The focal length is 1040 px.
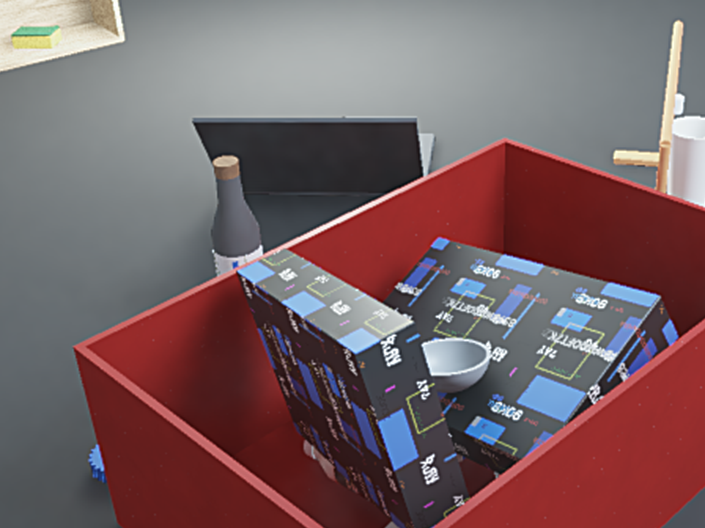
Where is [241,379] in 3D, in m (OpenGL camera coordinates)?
(-0.117, -0.122, -1.099)

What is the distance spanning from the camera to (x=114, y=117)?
200.1 cm

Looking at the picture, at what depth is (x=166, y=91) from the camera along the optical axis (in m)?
2.100

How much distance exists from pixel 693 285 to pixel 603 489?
1.155ft

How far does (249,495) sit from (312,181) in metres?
0.897

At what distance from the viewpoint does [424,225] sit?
122.0 cm

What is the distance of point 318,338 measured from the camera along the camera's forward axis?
84.9 cm

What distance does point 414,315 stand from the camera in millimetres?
1096

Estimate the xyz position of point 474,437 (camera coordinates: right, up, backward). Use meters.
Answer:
(0.110, -0.157, -0.933)

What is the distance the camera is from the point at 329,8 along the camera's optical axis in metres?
2.518

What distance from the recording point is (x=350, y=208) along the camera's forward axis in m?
1.620

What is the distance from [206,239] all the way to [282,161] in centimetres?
16.5

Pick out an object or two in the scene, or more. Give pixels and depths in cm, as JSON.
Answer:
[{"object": "bowl", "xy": [455, 360], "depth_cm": 100.6}, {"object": "box", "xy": [527, 341], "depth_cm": 98.6}, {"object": "cup", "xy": [693, 157], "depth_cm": 136.0}, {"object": "laptop", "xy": [320, 153], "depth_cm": 155.1}]

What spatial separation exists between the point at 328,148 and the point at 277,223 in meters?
0.144

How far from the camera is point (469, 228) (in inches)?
50.53
